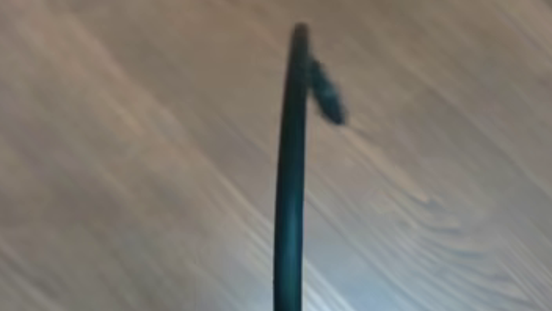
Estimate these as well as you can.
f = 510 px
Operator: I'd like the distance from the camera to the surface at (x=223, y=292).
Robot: About 409 mm.
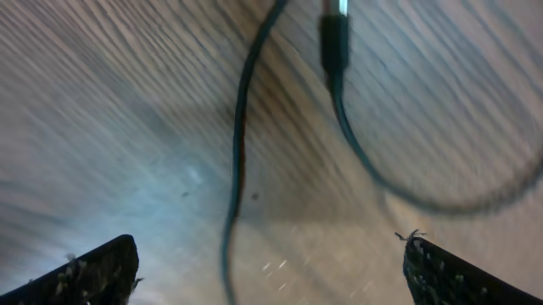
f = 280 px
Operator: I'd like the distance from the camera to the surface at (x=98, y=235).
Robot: About 167 mm.
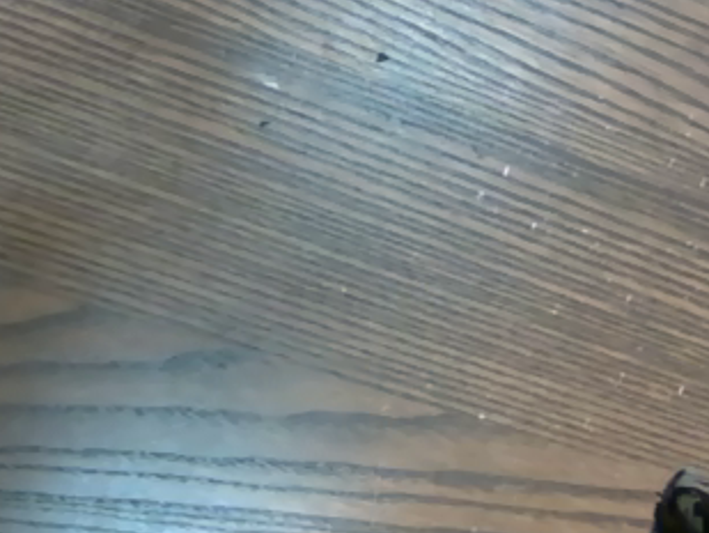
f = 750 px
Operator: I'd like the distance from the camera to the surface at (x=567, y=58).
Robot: About 228 mm.
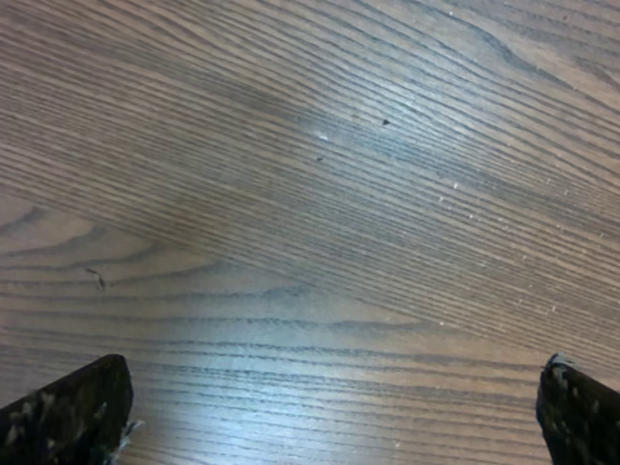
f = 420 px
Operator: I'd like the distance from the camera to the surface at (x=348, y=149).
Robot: About 219 mm.
